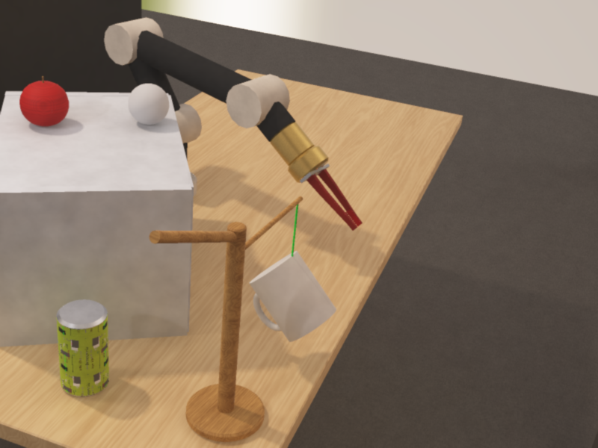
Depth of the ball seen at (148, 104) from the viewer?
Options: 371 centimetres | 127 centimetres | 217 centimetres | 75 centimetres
127 centimetres

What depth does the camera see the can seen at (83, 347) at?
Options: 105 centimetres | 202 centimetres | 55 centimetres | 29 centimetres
105 centimetres

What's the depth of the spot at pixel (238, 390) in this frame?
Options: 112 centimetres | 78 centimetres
112 centimetres

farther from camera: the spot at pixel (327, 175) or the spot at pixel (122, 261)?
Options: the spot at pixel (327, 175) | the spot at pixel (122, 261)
the spot at pixel (327, 175)

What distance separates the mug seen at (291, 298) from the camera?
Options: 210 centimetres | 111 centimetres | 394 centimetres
111 centimetres

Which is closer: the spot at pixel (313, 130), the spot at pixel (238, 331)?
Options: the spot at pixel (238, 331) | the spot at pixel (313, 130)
the spot at pixel (238, 331)

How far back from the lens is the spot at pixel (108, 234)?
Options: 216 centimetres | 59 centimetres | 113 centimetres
113 centimetres

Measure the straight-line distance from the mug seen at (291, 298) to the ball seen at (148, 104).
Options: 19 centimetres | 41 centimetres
41 centimetres

